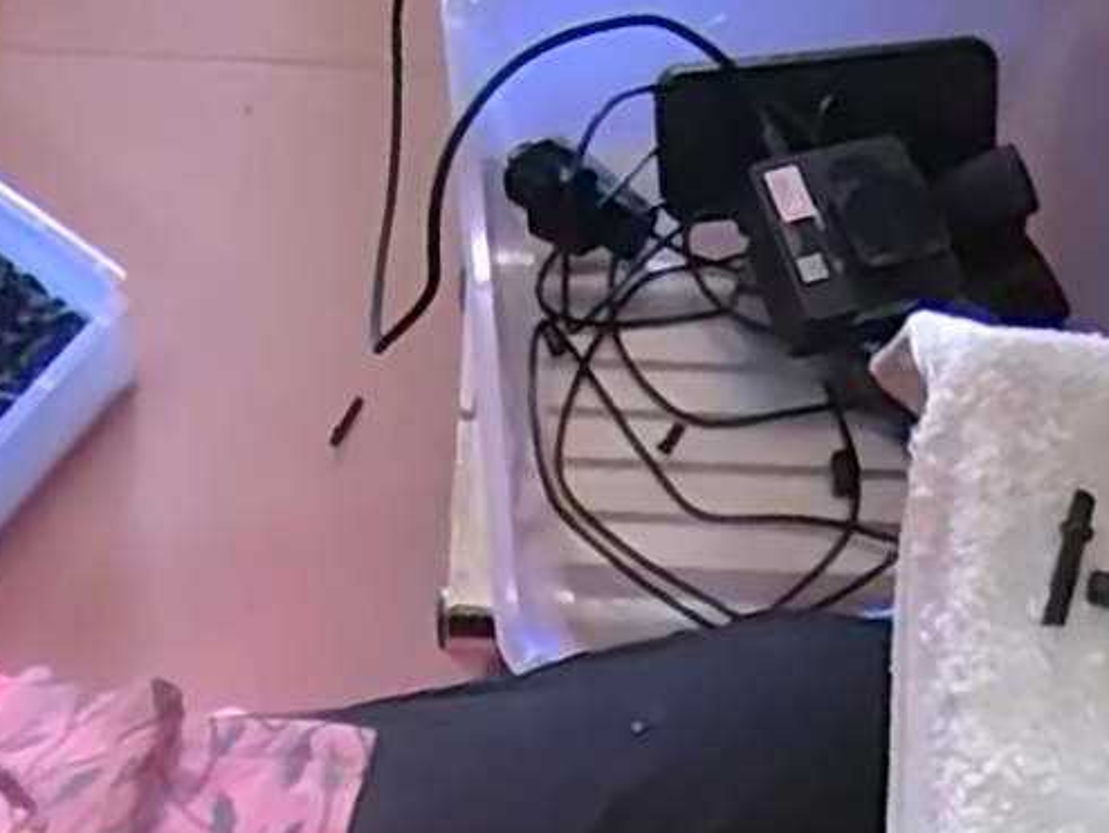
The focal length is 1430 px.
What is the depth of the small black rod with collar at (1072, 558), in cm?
36.5
